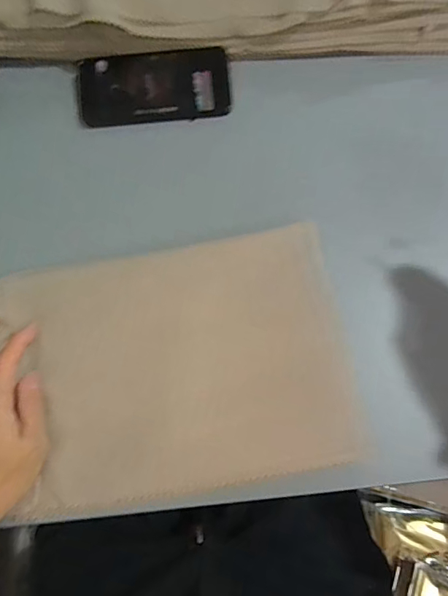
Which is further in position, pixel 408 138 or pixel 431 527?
pixel 431 527

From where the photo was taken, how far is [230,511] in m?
0.502

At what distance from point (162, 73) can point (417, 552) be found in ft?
3.099

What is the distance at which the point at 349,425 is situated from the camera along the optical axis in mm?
356

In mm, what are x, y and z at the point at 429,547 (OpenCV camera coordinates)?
(404, 491, 830)

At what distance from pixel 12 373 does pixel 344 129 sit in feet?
1.533

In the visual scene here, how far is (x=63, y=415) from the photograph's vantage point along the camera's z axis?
0.367 meters

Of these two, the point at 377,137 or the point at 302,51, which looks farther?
the point at 377,137

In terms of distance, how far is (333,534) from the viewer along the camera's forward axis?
1.555ft

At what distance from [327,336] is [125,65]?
364 mm

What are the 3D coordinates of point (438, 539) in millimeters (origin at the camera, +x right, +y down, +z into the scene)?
(424, 479, 835)

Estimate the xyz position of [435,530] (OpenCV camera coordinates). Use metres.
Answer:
(0.424, 0.465, 0.845)

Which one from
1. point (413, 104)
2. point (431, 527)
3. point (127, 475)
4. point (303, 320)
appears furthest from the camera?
point (431, 527)

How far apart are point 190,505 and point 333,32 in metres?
0.499

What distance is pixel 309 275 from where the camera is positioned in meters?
0.396

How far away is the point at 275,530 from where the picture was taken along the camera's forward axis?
19.27 inches

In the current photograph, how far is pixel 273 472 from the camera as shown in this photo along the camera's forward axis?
34.3 cm

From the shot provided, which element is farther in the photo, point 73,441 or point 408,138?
point 408,138

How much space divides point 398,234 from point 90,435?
0.414 m

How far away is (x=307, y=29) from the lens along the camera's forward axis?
1.510 feet

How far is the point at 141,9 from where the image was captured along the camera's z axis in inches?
17.30

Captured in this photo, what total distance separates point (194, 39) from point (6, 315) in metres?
0.350

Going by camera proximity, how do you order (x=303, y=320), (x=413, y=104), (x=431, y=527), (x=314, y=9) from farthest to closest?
(x=431, y=527), (x=413, y=104), (x=314, y=9), (x=303, y=320)
